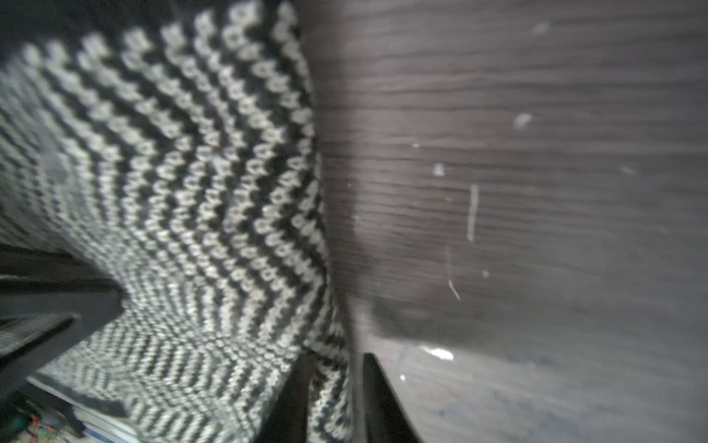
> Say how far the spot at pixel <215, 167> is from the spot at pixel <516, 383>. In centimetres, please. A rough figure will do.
The spot at pixel <215, 167> and the spot at pixel <516, 383> sit about 12 centimeters from each other.
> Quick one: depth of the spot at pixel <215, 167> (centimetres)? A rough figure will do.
By my estimate, the spot at pixel <215, 167> is 7 centimeters from the camera.
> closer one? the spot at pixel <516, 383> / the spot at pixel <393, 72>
Between the spot at pixel <516, 383> and the spot at pixel <393, 72>, the one more in the foreground is the spot at pixel <393, 72>.
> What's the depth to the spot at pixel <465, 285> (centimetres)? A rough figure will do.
The z-distance from the camera to the spot at pixel <465, 285> is 8 centimeters.
